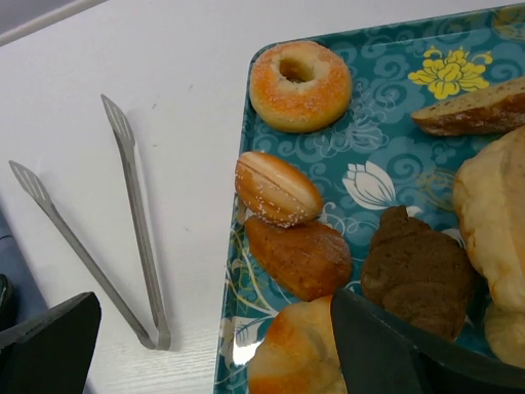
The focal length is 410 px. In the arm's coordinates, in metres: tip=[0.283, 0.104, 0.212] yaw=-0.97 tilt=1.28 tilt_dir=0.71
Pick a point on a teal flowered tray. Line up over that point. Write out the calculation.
Teal flowered tray: pixel (381, 174)
Where the gripper would land: (292, 350)
Gap right in the picture ≈ 0.076 m
Gap up in the picture ≈ 0.139 m
Picture right, in the arm's axes = (cos(yaw), sin(yaw)) = (cos(-0.97), sin(-0.97)) = (0.565, -0.825)
Picture up, in the arm's axes = (-sin(yaw), cos(yaw)) = (0.825, 0.565)
Move = gap right × picture right + gap up × picture up = 0.076 × (0.565, -0.825) + 0.139 × (0.825, 0.565) = (0.158, 0.016) m
New position = tip + move = (0.283, 0.104) + (0.158, 0.016) = (0.441, 0.120) m
Length of the move = √(0.158² + 0.016²) = 0.159 m
Already lined up (within 0.02 m)? 0.159 ≥ 0.02, so no
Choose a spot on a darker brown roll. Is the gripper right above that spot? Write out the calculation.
Darker brown roll: pixel (298, 258)
Where the gripper would land: (292, 350)
Gap right in the picture ≈ 0.006 m
Gap up in the picture ≈ 0.070 m
Picture right, in the arm's axes = (cos(yaw), sin(yaw)) = (cos(-0.97), sin(-0.97)) = (0.565, -0.825)
Picture up, in the arm's axes = (-sin(yaw), cos(yaw)) = (0.825, 0.565)
Move = gap right × picture right + gap up × picture up = 0.006 × (0.565, -0.825) + 0.070 × (0.825, 0.565) = (0.061, 0.035) m
New position = tip + move = (0.283, 0.104) + (0.061, 0.035) = (0.344, 0.139) m
Length of the move = √(0.061² + 0.035²) = 0.070 m
Lined up (within 0.02 m)? 0.070 ≥ 0.02, so no
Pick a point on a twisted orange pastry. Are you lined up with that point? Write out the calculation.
Twisted orange pastry: pixel (304, 373)
Where the gripper would land: (292, 350)
Gap right in the picture ≈ 0.006 m
Gap up in the picture ≈ -0.015 m
Picture right, in the arm's axes = (cos(yaw), sin(yaw)) = (cos(-0.97), sin(-0.97)) = (0.565, -0.825)
Picture up, in the arm's axes = (-sin(yaw), cos(yaw)) = (0.825, 0.565)
Move = gap right × picture right + gap up × picture up = 0.006 × (0.565, -0.825) + (-0.015) × (0.825, 0.565) = (-0.009, -0.013) m
New position = tip + move = (0.283, 0.104) + (-0.009, -0.013) = (0.274, 0.091) m
Length of the move = √((-0.009)² + (-0.013)²) = 0.016 m
Lined up (within 0.02 m)? 0.016 < 0.02, so yes
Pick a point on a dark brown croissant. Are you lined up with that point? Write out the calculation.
Dark brown croissant: pixel (417, 273)
Where the gripper would land: (292, 350)
Gap right in the picture ≈ 0.083 m
Gap up in the picture ≈ 0.040 m
Picture right, in the arm's axes = (cos(yaw), sin(yaw)) = (cos(-0.97), sin(-0.97)) = (0.565, -0.825)
Picture up, in the arm's axes = (-sin(yaw), cos(yaw)) = (0.825, 0.565)
Move = gap right × picture right + gap up × picture up = 0.083 × (0.565, -0.825) + 0.040 × (0.825, 0.565) = (0.080, -0.046) m
New position = tip + move = (0.283, 0.104) + (0.080, -0.046) = (0.363, 0.058) m
Length of the move = √(0.080² + (-0.046)²) = 0.092 m
Lined up (within 0.02 m)? 0.092 ≥ 0.02, so no
